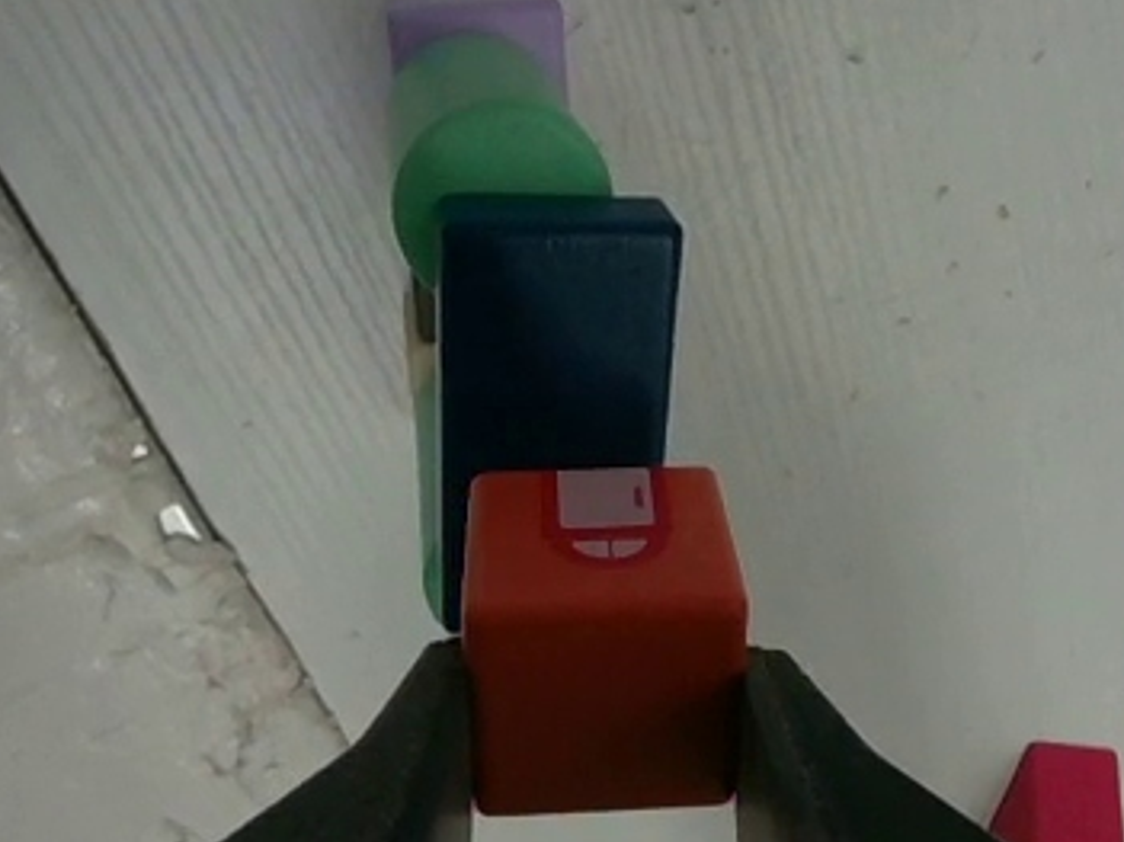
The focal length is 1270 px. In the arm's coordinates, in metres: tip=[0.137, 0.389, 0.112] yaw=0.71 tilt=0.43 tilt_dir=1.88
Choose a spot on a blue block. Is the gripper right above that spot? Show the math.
Blue block: at (555, 286)
Where the gripper would land: (621, 616)
Gap right in the picture ≈ -0.004 m
Gap up in the picture ≈ 0.032 m
Picture right, in the arm's axes = (cos(yaw), sin(yaw)) = (cos(0.71), sin(0.71)) = (0.758, 0.652)
Picture up, in the arm's axes = (-sin(yaw), cos(yaw)) = (-0.652, 0.758)
Move = gap right × picture right + gap up × picture up = -0.004 × (0.758, 0.652) + 0.032 × (-0.652, 0.758) = (-0.024, 0.022) m
Target = tip + move = (0.137, 0.389) + (-0.024, 0.022) = (0.113, 0.411) m
Length of the move = √((-0.024)² + 0.022²) = 0.033 m
Lined up (within 0.02 m)? 0.033 ≥ 0.02, so no
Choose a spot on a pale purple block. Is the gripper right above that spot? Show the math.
Pale purple block: at (513, 11)
Where the gripper would land: (621, 616)
Gap right in the picture ≈ -0.001 m
Gap up in the picture ≈ 0.055 m
Picture right, in the arm's axes = (cos(yaw), sin(yaw)) = (cos(0.71), sin(0.71)) = (0.758, 0.652)
Picture up, in the arm's axes = (-sin(yaw), cos(yaw)) = (-0.652, 0.758)
Move = gap right × picture right + gap up × picture up = -0.001 × (0.758, 0.652) + 0.055 × (-0.652, 0.758) = (-0.037, 0.041) m
Target = tip + move = (0.137, 0.389) + (-0.037, 0.041) = (0.100, 0.430) m
Length of the move = √((-0.037)² + 0.041²) = 0.055 m
Lined up (within 0.02 m)? 0.055 ≥ 0.02, so no
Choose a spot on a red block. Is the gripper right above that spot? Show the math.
Red block: at (1061, 811)
Where the gripper would land: (621, 616)
Gap right in the picture ≈ 0.140 m
Gap up in the picture ≈ -0.159 m
Picture right, in the arm's axes = (cos(yaw), sin(yaw)) = (cos(0.71), sin(0.71)) = (0.758, 0.652)
Picture up, in the arm's axes = (-sin(yaw), cos(yaw)) = (-0.652, 0.758)
Move = gap right × picture right + gap up × picture up = 0.140 × (0.758, 0.652) + (-0.159) × (-0.652, 0.758) = (0.210, -0.029) m
Target = tip + move = (0.137, 0.389) + (0.210, -0.029) = (0.347, 0.360) m
Length of the move = √(0.210² + (-0.029)²) = 0.212 m
Lined up (within 0.02 m)? 0.212 ≥ 0.02, so no
